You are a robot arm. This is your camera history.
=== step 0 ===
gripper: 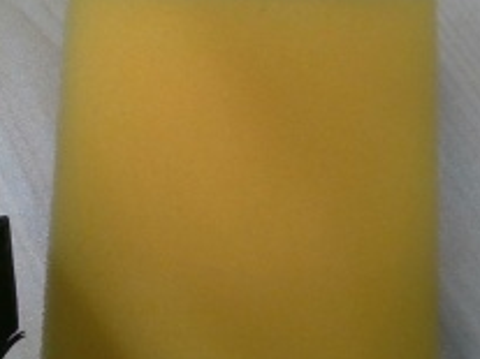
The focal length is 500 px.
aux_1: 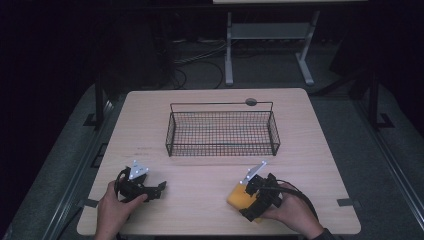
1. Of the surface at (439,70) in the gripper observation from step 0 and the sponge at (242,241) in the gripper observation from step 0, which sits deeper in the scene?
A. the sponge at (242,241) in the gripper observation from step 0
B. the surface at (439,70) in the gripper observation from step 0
B. the surface at (439,70) in the gripper observation from step 0
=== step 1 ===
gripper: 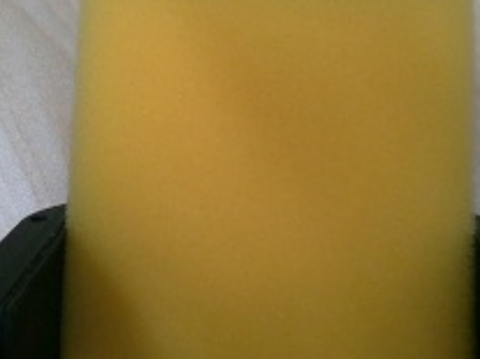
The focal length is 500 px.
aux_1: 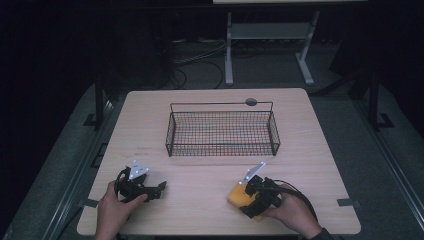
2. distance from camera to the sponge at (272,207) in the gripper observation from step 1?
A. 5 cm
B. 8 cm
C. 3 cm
B. 8 cm
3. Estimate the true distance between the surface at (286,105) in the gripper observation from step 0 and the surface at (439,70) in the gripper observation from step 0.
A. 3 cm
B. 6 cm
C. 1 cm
B. 6 cm
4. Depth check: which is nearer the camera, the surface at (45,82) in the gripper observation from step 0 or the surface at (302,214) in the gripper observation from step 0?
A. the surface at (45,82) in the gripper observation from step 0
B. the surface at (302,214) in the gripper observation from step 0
B. the surface at (302,214) in the gripper observation from step 0
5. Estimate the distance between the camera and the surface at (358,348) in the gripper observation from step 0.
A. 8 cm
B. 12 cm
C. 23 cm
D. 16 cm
A. 8 cm
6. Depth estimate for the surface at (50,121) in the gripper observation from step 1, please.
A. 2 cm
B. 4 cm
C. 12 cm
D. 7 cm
C. 12 cm
